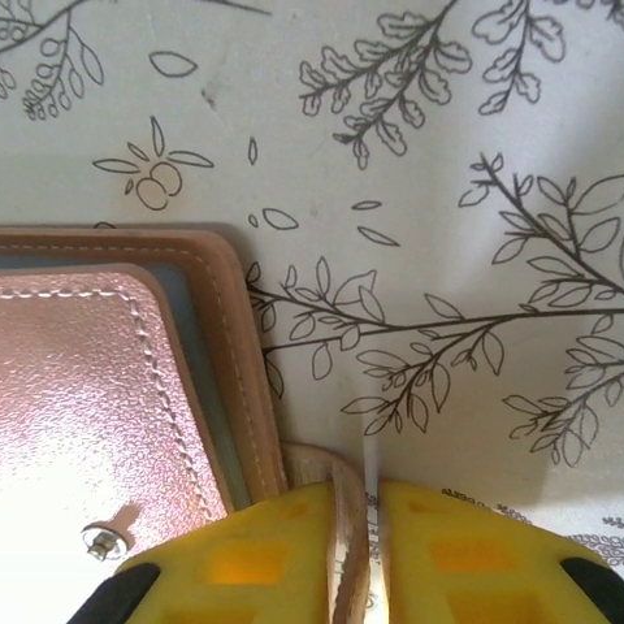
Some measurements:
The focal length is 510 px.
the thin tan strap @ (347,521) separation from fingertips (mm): 4
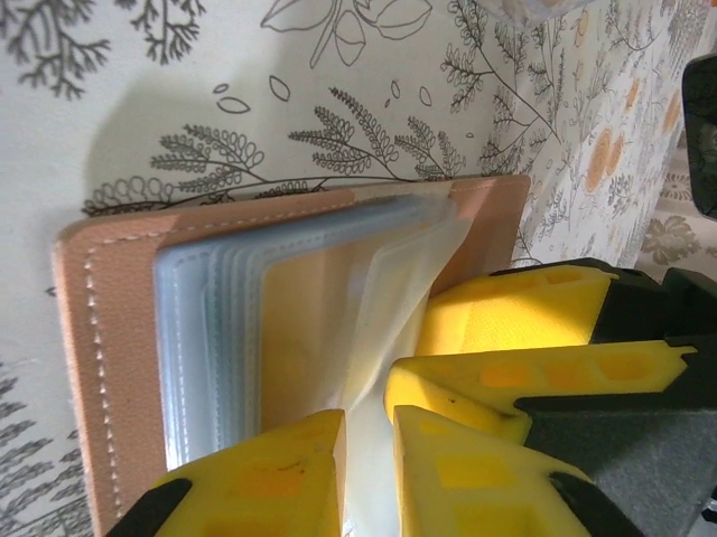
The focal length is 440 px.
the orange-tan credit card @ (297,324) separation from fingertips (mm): 28
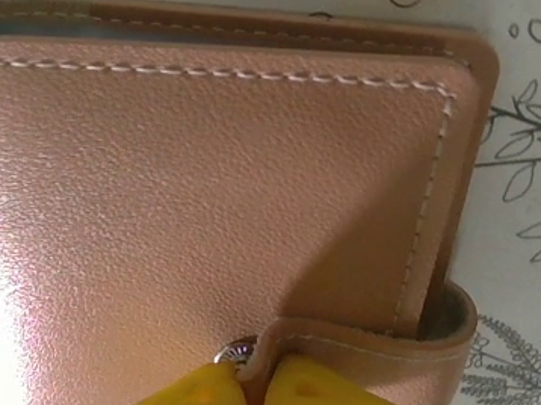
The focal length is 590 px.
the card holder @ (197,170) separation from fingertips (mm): 39
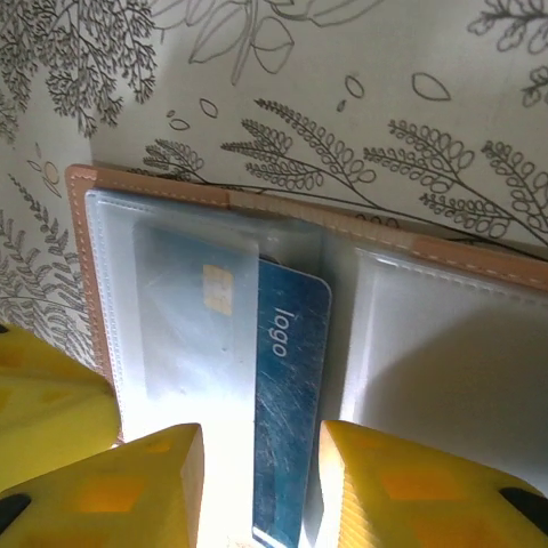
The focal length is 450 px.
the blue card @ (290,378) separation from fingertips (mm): 15
